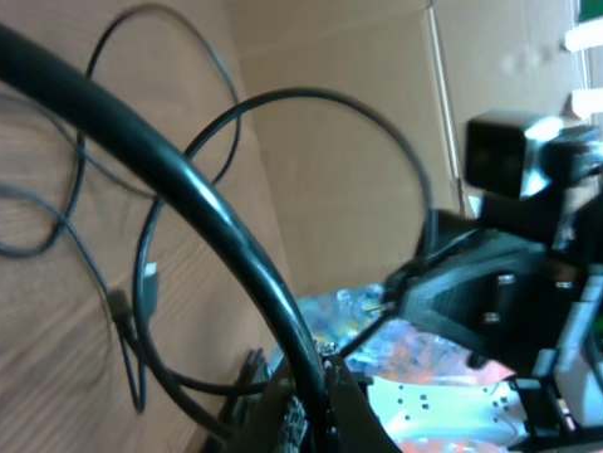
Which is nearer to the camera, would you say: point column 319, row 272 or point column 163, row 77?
Point column 163, row 77.
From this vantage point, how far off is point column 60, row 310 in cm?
28.5 centimeters.
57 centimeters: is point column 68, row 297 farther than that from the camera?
No.
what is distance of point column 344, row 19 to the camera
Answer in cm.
90.8 centimeters.
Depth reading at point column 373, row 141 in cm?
95.3 centimeters.
